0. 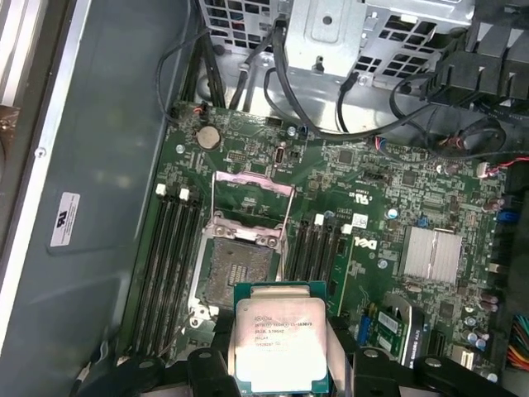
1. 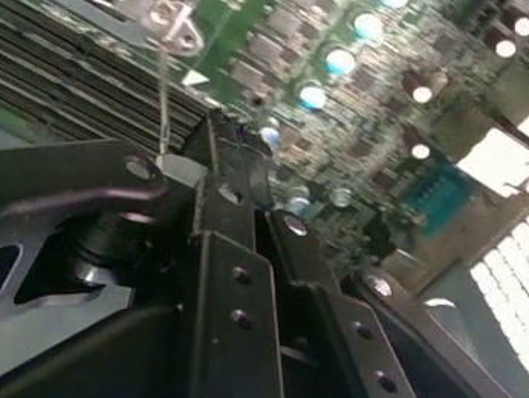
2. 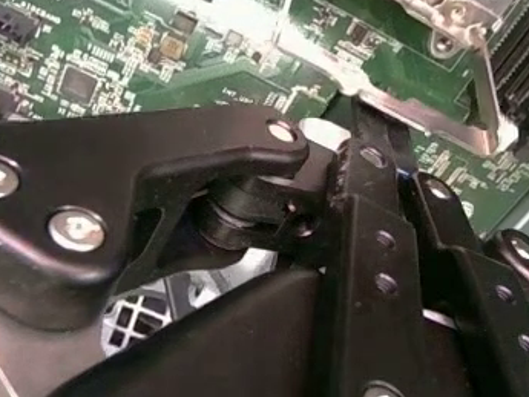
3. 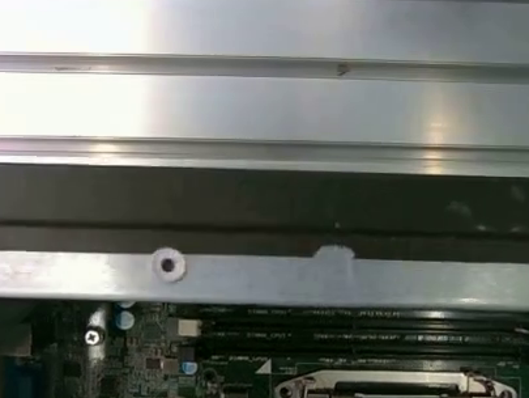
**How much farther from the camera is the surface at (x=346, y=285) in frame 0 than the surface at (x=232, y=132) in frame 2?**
17.6 cm.

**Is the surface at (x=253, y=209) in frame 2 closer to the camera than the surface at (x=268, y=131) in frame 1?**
Yes.

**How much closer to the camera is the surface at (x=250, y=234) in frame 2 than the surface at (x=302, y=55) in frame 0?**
10.4 cm.

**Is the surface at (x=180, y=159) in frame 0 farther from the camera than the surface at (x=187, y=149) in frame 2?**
Yes.

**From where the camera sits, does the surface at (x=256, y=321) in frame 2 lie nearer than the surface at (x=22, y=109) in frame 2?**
Yes.

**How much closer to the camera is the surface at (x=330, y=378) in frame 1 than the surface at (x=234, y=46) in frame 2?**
11.0 cm.

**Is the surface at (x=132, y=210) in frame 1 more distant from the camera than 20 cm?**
No.

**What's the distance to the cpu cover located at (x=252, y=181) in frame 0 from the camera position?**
Approximately 29.0 cm.

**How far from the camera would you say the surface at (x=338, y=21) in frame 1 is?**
Approximately 20.1 cm.

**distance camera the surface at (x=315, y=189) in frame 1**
Approximately 23.6 cm.

